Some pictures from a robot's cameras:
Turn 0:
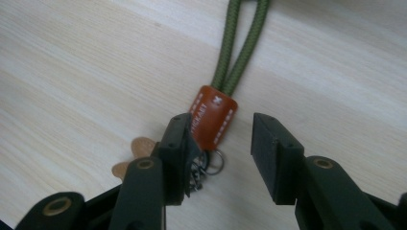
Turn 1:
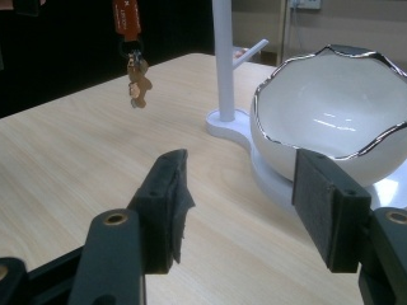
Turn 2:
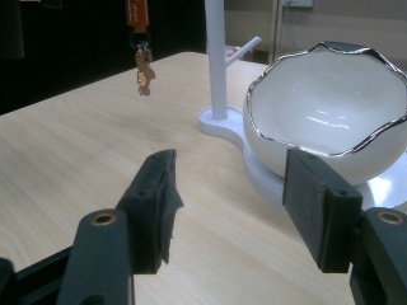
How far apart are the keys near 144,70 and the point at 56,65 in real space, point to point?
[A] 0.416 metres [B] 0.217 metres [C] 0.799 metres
A
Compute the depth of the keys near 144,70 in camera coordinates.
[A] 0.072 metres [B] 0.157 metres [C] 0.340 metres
C
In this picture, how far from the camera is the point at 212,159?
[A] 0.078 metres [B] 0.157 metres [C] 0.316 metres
C
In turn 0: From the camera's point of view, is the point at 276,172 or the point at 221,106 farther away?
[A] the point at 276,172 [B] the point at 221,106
B
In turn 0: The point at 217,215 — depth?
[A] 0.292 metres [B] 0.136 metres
B
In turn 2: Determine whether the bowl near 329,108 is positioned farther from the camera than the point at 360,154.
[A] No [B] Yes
B
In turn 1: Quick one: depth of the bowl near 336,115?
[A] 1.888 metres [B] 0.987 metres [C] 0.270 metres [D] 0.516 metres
C
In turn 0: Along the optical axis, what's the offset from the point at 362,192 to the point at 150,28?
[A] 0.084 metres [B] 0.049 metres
A
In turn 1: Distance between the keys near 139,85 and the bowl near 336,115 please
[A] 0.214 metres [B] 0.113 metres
A
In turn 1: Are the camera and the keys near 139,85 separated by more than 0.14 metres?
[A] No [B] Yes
B
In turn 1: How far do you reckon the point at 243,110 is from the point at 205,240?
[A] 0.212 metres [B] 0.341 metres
A
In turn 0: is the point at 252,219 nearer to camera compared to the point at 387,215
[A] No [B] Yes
A
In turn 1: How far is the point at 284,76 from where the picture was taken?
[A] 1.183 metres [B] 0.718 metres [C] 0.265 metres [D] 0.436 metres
C
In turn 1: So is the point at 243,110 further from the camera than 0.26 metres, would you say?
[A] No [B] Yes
B
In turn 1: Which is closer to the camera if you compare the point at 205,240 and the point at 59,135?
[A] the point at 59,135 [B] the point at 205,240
B
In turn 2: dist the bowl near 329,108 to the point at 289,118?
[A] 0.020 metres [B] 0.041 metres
B
